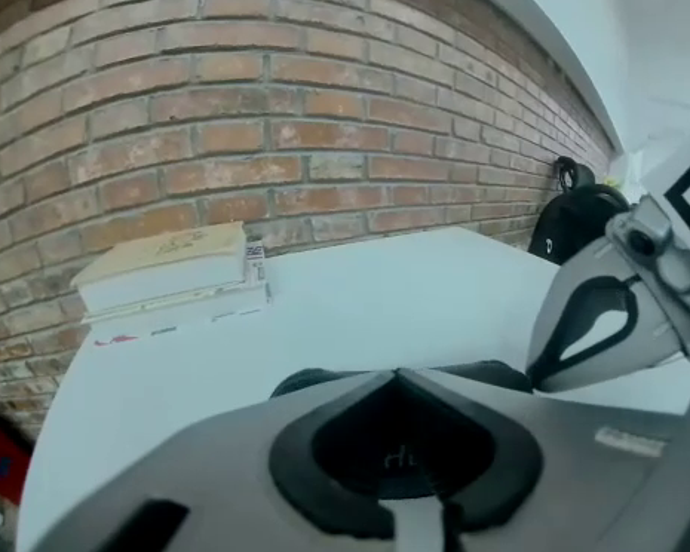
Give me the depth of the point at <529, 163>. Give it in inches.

approx. 24.3 inches

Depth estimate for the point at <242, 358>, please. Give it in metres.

approx. 0.215 metres

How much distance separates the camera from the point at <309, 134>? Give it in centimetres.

approx. 36.1 centimetres

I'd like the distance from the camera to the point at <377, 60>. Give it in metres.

approx. 0.328 metres

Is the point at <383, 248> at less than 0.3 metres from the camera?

no

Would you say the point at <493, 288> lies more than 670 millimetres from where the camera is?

no

